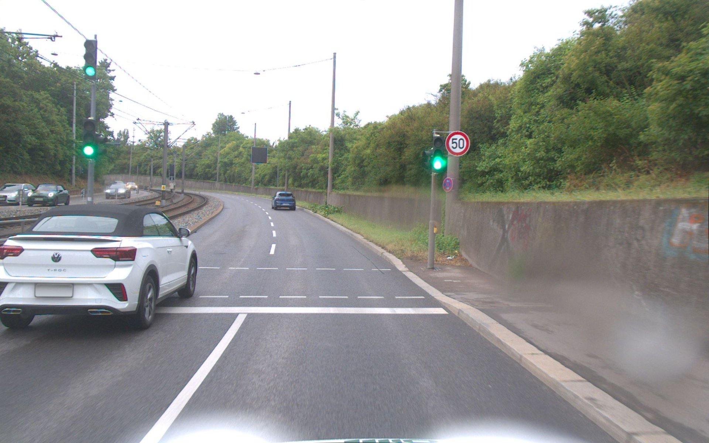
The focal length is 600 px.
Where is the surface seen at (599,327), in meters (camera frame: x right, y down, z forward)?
(3.00, 1.31, 7.50)

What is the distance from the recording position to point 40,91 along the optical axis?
73.4 m

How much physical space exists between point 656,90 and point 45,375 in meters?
9.22

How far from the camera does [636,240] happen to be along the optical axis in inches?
315

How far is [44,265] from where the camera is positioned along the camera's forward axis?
6.14 metres

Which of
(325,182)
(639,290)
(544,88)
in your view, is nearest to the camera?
(639,290)

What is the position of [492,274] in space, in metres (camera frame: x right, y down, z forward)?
(3.06, 1.25, 13.84)

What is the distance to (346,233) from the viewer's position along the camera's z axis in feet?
85.2

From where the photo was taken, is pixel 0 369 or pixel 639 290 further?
pixel 639 290

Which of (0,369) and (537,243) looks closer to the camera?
(0,369)

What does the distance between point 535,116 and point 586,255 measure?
6.03m

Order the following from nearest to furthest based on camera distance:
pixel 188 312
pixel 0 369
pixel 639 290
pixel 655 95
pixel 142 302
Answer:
pixel 0 369
pixel 142 302
pixel 639 290
pixel 188 312
pixel 655 95

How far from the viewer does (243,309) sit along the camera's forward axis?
29.7ft

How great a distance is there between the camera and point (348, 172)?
148 feet

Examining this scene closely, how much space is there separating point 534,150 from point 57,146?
60.2 m

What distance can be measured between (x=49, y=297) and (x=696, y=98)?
948 cm

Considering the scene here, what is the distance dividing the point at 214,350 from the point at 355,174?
115ft

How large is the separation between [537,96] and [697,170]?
6520 mm

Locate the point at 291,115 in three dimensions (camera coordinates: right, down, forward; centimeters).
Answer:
(-878, -1233, 7553)

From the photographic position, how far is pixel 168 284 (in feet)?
27.6

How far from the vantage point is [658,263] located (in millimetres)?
7413

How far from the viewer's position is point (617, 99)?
12993mm

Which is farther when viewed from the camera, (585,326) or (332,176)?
(332,176)
